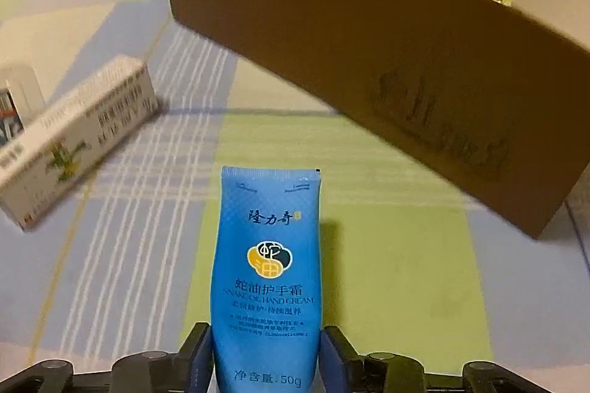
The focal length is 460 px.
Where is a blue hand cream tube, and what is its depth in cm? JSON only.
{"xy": [268, 274], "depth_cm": 15.4}
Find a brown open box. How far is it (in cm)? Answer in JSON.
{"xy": [390, 60], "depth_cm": 23.4}
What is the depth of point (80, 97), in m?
0.261
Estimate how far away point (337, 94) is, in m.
0.286
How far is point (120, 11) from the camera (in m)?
0.401
